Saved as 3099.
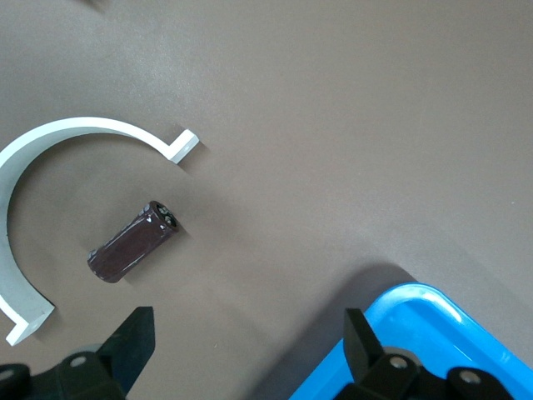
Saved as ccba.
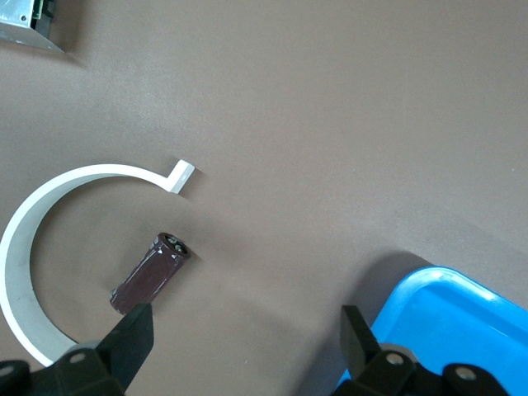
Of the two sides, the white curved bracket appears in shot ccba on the left.
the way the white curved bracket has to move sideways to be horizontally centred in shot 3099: right.
